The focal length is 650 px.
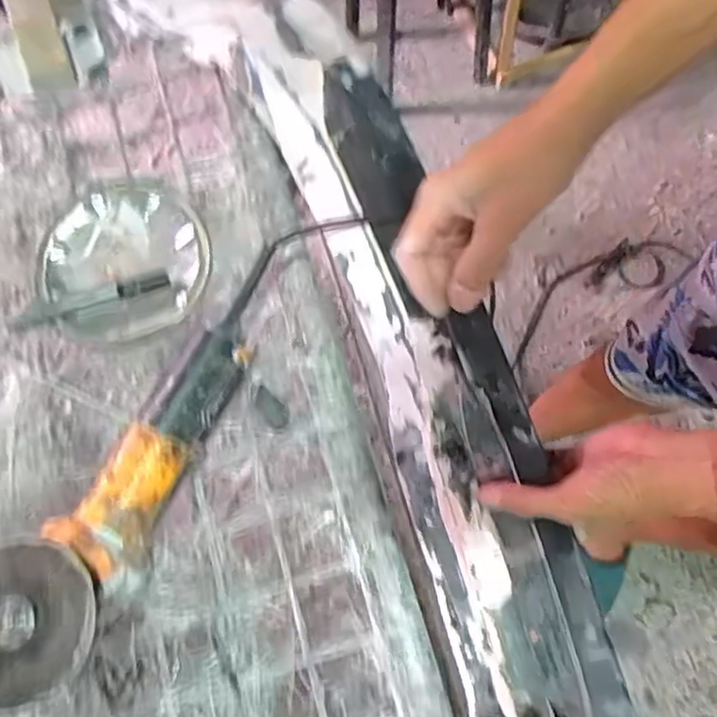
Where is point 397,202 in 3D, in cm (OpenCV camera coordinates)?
(3.1, -12.6, 52.4)

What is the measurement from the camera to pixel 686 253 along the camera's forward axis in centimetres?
138.3

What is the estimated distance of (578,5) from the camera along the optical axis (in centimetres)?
161.3

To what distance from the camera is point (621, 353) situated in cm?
75.8

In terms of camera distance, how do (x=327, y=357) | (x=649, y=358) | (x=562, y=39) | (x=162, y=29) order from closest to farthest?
(x=327, y=357), (x=162, y=29), (x=649, y=358), (x=562, y=39)

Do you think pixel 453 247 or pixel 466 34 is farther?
pixel 466 34

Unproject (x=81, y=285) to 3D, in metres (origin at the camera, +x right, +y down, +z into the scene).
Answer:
(-0.246, -0.065, 0.581)

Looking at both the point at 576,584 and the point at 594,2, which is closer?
the point at 576,584

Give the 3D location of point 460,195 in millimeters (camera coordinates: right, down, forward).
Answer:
(58, -93, 374)

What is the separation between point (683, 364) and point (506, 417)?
0.980 feet

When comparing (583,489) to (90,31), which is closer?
(583,489)

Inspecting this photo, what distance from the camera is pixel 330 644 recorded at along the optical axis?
18.77 inches

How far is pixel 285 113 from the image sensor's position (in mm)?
558

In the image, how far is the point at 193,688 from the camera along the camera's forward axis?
1.581 ft

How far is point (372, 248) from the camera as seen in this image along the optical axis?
508 mm

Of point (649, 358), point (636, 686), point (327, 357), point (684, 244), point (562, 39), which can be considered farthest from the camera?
point (562, 39)

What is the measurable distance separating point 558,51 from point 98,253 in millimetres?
1367

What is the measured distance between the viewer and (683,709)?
109.6 centimetres

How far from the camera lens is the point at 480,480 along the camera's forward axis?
46.5 cm

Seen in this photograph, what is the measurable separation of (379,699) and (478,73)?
1.46 metres

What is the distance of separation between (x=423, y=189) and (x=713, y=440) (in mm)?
229

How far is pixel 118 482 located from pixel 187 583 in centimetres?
10.4

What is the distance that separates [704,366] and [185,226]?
1.656 ft
